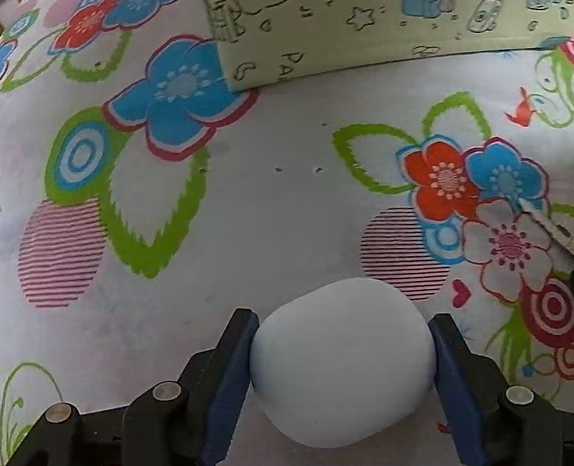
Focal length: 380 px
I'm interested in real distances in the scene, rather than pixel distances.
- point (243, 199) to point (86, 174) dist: 8.7 centimeters
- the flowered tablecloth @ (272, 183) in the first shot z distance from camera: 15.7 centimeters
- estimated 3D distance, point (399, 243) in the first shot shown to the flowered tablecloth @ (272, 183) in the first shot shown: 5.7 centimeters
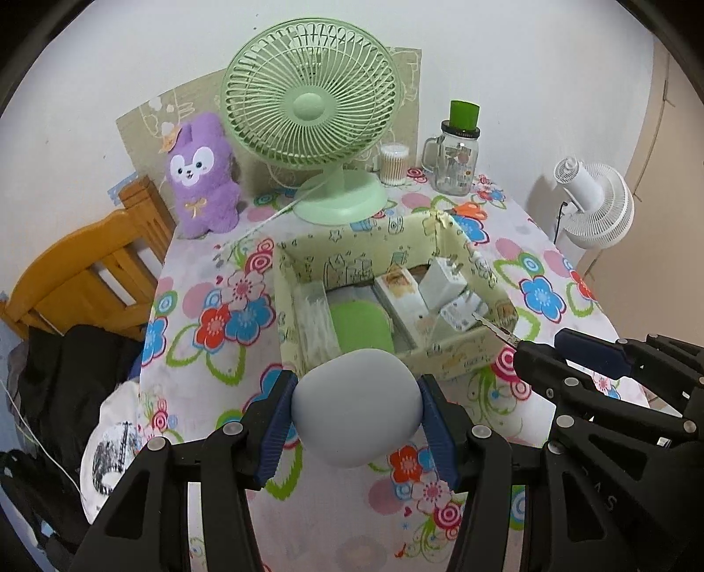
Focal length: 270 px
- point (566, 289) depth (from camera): 32.8 centimeters
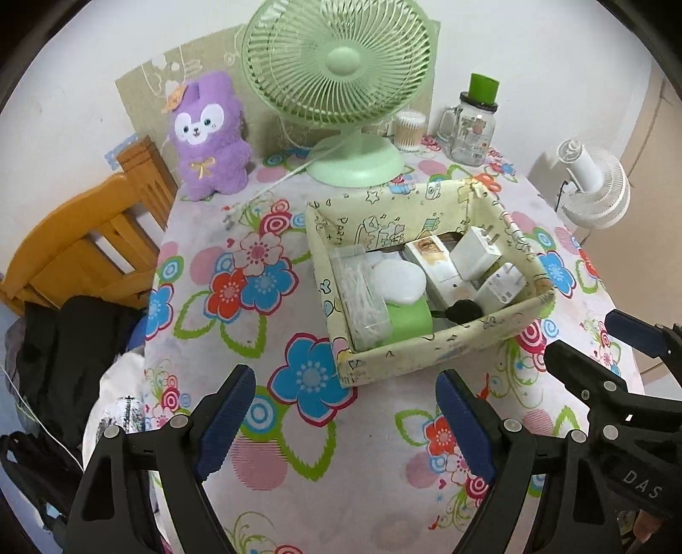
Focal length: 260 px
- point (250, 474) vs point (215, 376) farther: point (215, 376)
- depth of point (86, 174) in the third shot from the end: 17.3 centimeters
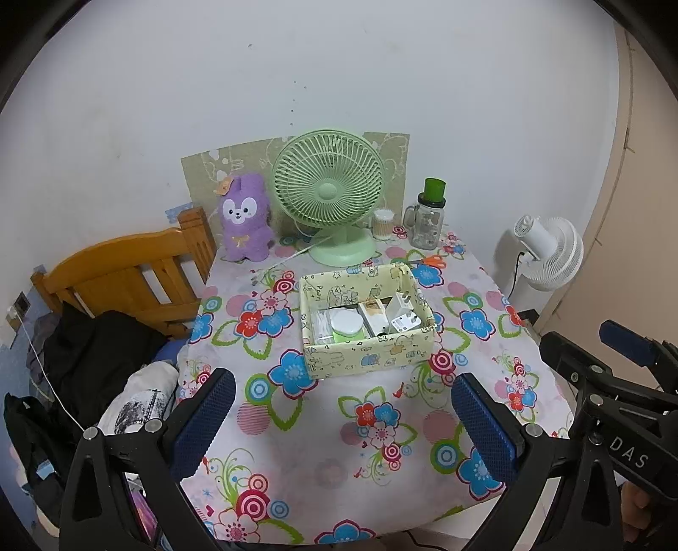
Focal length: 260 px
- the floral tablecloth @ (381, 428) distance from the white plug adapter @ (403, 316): 17.6 centimeters
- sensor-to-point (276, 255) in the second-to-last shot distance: 32.2 centimeters
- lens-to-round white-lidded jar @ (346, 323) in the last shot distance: 43.5 centimeters
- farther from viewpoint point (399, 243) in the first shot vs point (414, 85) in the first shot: point (414, 85) in the first shot
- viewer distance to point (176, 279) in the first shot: 14.5 centimeters
